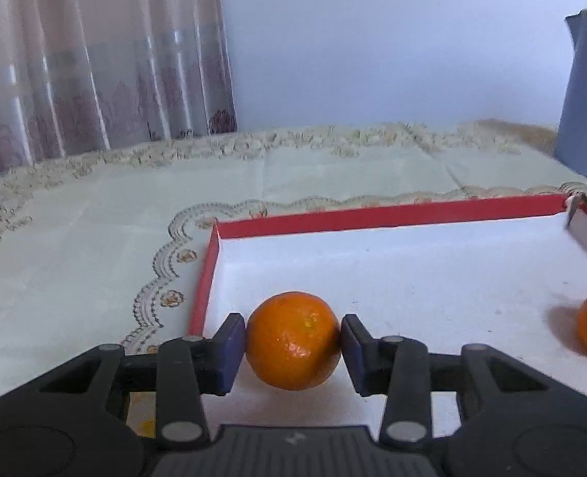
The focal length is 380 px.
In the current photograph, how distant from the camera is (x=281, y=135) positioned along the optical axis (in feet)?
1.72

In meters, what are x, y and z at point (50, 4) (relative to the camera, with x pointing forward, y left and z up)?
(0.600, 0.541, 0.512)

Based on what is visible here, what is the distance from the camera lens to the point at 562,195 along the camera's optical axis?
0.27m

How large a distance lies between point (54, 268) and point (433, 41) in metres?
1.02

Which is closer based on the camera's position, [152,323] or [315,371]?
[315,371]

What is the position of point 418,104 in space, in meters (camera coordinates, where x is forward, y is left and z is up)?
(1.017, -0.360, 0.385)

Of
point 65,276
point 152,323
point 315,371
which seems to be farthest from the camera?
point 65,276

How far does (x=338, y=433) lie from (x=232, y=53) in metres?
1.25

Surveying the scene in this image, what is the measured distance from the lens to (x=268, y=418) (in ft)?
0.57

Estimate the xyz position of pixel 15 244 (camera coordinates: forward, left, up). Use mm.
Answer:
(323, 289, -9)

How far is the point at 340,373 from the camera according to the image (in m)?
0.19

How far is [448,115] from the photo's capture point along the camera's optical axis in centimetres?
100.2

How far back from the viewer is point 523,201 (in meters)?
0.27

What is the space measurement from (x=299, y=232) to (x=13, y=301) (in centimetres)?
24.1

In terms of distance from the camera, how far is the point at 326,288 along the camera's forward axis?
249 millimetres

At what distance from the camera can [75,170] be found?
1.557 ft

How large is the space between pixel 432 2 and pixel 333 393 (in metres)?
1.02

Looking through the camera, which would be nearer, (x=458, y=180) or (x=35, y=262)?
(x=35, y=262)

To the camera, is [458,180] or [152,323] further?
[458,180]

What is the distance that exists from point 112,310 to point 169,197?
171mm

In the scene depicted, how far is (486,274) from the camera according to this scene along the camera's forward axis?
0.813 feet

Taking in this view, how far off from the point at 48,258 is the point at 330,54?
3.180 feet

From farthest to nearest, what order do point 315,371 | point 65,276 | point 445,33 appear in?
point 445,33
point 65,276
point 315,371
